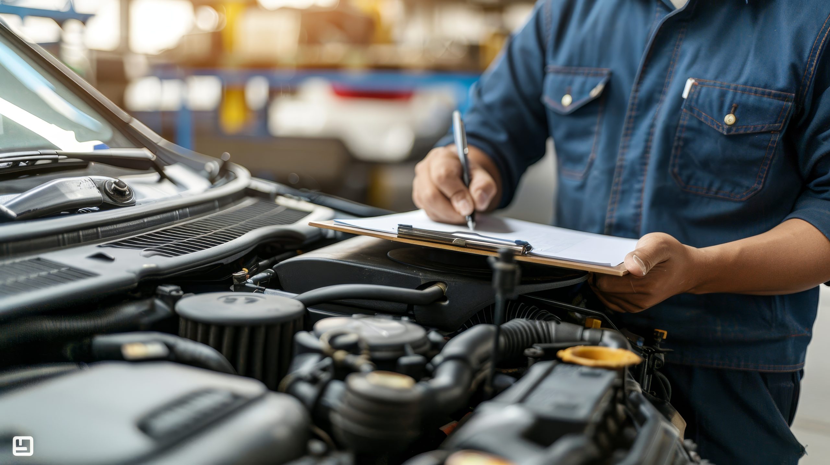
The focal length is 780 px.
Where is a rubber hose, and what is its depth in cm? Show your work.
Location: (372, 294)
Endpoints: (294, 297), (443, 294)
Size in pixels = sqrt((443 - 294)^2 + (297 - 294)^2) = 149 px
Physical size: about 13.4 cm
Distance from the camera = focal length * physical size / size in pixels = 780 * 13.4 / 149 = 70.1 cm
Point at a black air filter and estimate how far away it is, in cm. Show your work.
Location: (244, 329)
Endpoints: (176, 306), (290, 345)
Size in pixels = sqrt((290 - 176)^2 + (345 - 306)^2) = 120 px
Physical size: about 9.6 cm
Distance from the camera = focal length * physical size / size in pixels = 780 * 9.6 / 120 = 62.4 cm
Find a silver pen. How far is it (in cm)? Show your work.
Location: (463, 157)
Endpoints: (456, 110), (473, 229)
Size in pixels = sqrt((473 - 456)^2 + (229 - 110)^2) = 120 px
Physical size: about 14.5 cm
Distance from the camera = focal length * physical size / size in pixels = 780 * 14.5 / 120 = 94.2 cm
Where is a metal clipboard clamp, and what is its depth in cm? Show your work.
Location: (462, 241)
Endpoints: (397, 231), (532, 248)
Size in pixels = sqrt((532 - 397)^2 + (248 - 231)^2) = 136 px
Physical size: about 13.0 cm
Distance from the camera = focal length * physical size / size in pixels = 780 * 13.0 / 136 = 74.6 cm
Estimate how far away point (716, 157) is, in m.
0.960
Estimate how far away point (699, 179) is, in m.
0.969
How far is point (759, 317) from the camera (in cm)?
94.2
